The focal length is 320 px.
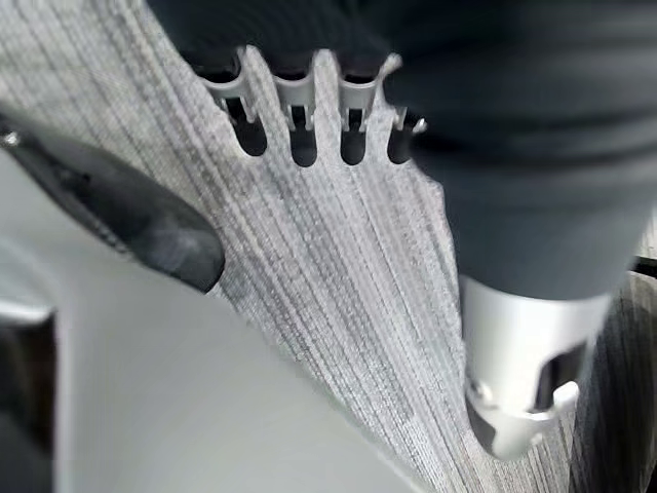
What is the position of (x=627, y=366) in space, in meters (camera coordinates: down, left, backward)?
(0.228, -0.659, -0.724)

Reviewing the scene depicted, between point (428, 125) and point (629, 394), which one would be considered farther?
point (629, 394)

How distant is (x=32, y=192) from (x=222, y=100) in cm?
7.5

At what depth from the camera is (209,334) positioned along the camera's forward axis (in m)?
0.09

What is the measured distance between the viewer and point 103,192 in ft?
0.51

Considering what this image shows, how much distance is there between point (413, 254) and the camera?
1.113 feet

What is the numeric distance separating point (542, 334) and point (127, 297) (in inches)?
3.79

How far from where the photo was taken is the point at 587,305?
6.3 cm

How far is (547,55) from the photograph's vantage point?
43mm

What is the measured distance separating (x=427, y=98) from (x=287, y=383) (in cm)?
7.3

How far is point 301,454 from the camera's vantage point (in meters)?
0.07

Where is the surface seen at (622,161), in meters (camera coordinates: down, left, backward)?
(-0.015, -0.043, -0.048)

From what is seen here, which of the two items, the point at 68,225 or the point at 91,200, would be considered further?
the point at 91,200

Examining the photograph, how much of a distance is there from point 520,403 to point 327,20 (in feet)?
0.31

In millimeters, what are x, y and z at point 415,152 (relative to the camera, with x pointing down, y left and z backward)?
(-23, -17, -67)

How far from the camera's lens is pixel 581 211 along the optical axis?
52mm

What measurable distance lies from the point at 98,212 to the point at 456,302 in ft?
1.15

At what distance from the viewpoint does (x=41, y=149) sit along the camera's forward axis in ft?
0.45

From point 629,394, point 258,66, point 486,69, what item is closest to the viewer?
point 486,69

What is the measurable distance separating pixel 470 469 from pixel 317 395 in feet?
1.49

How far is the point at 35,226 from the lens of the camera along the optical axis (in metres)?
0.09

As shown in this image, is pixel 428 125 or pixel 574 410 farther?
pixel 574 410

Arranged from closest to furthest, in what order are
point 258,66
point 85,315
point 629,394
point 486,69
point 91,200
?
point 486,69 → point 85,315 → point 91,200 → point 258,66 → point 629,394
